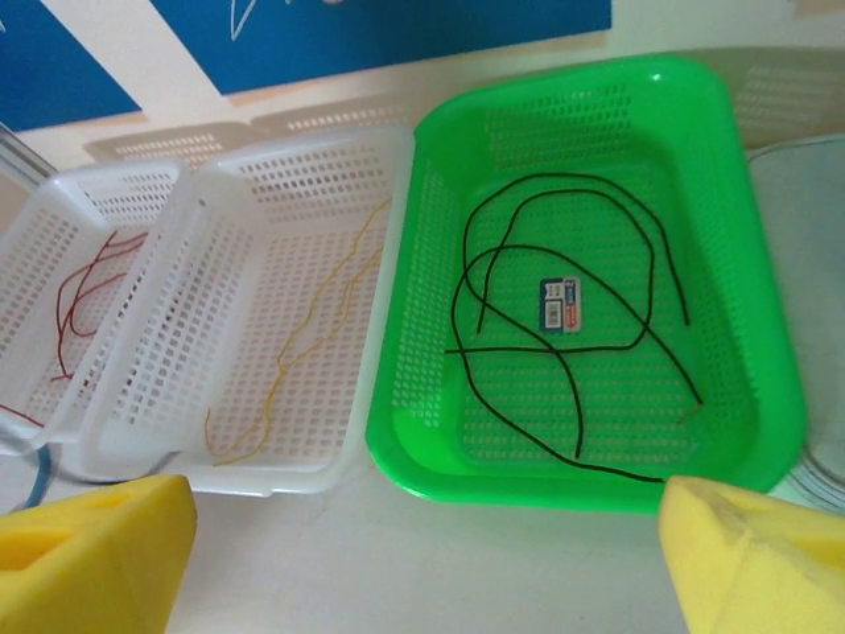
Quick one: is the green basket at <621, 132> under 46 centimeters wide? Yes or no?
Yes.
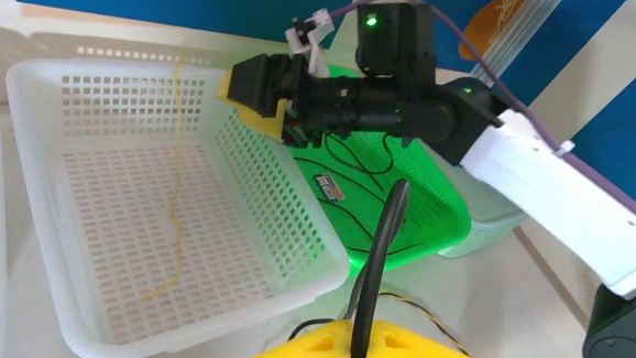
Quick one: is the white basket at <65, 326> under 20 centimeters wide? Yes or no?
No.
